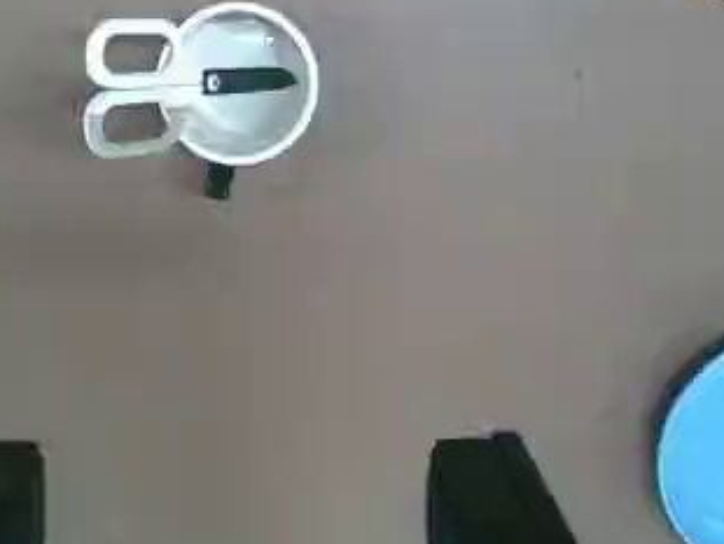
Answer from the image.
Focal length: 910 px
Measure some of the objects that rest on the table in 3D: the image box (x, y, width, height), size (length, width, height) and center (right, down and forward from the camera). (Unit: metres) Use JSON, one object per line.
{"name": "white mug", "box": [82, 2, 238, 166], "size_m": [0.127, 0.098, 0.117], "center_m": [-0.094, -0.116, 0.547]}

